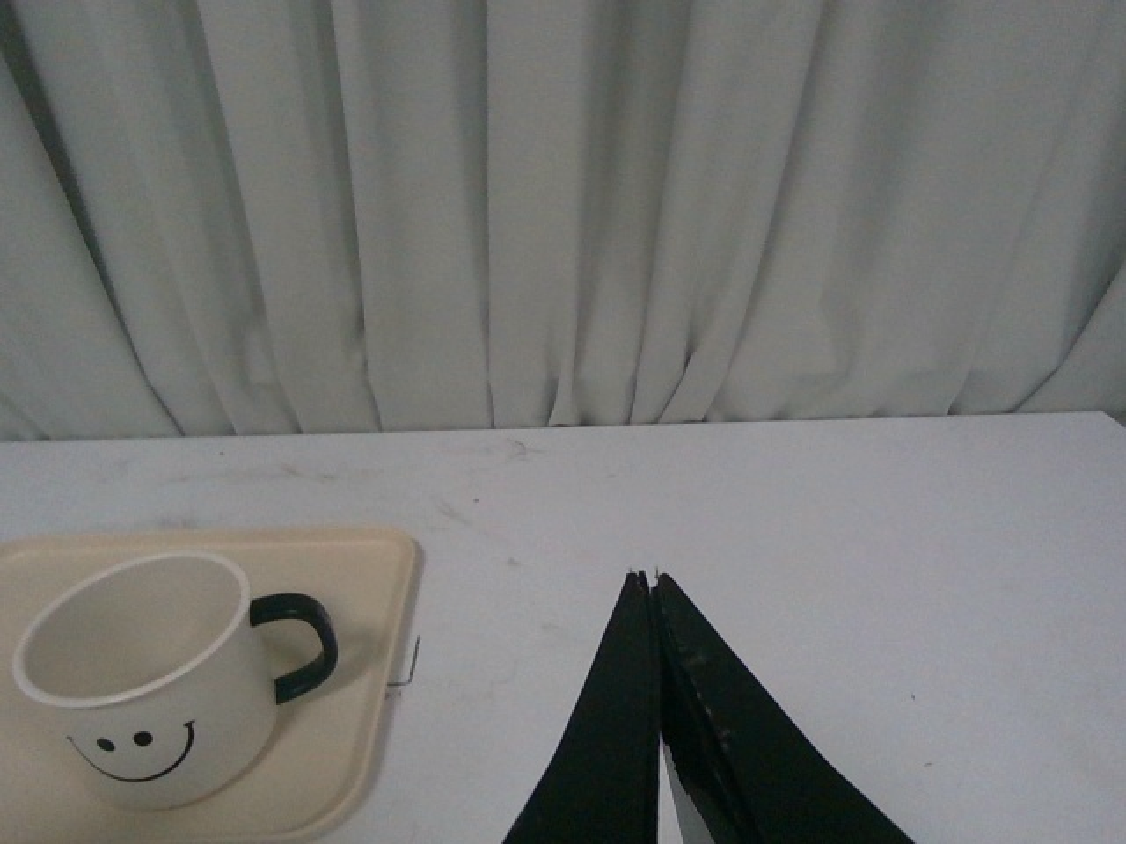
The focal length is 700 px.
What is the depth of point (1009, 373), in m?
0.621
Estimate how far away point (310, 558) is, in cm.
48.6
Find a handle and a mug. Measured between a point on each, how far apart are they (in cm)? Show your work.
Handle: pixel (287, 605), depth ~ 34.8 cm
Mug: pixel (143, 663), depth ~ 35.0 cm
Difference across the image ~ 8.0 cm
Depth difference = 35.0 - 34.8 = 0.2 cm
Total distance = sqrt(difference across the image**2 + depth difference**2) = sqrt(8.0**2 + 0.2**2) = 8.0 cm
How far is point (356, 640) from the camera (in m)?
0.421
